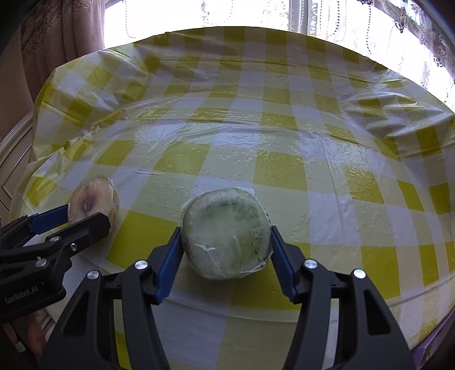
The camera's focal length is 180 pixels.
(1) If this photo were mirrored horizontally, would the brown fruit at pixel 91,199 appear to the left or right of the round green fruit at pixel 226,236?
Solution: Right.
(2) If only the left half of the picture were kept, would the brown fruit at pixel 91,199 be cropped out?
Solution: No.
